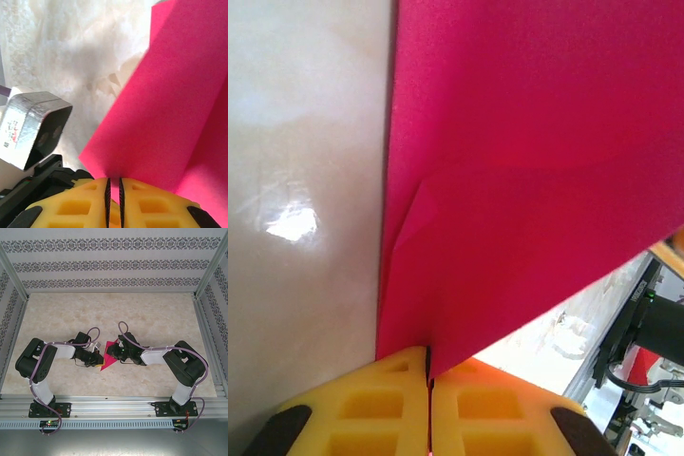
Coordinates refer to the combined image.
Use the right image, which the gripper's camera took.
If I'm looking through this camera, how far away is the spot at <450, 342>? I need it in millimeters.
It's roughly 76 millimeters from the lens.
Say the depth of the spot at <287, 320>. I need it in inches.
2.3 inches or so.
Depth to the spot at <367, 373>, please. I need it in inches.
Roughly 2.9 inches.
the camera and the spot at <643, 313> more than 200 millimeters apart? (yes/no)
yes
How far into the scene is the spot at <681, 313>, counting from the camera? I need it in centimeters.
Maybe 40.5 centimeters.
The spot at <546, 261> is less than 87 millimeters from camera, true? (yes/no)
yes
